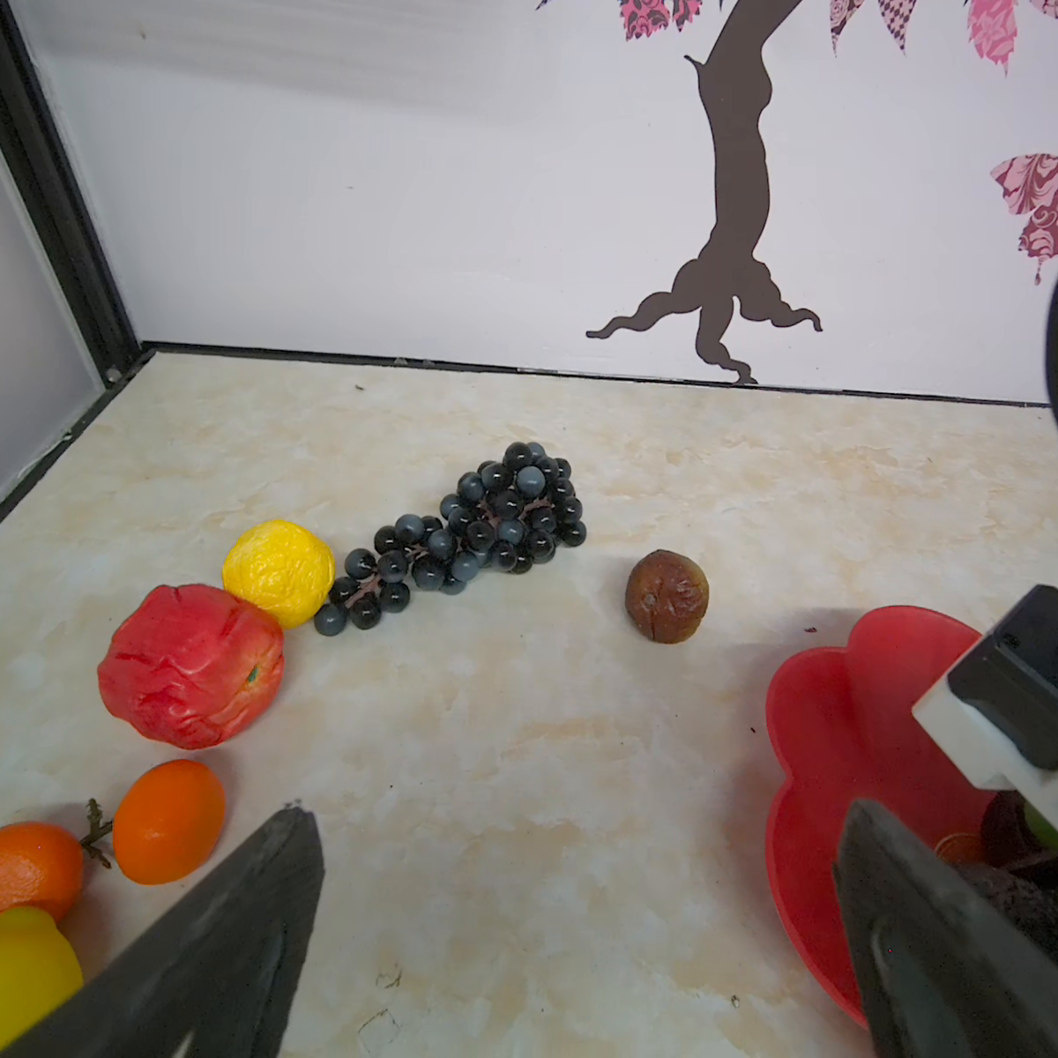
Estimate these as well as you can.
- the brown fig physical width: 4.8 centimetres
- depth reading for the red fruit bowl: 31.4 centimetres
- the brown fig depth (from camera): 34.5 centimetres
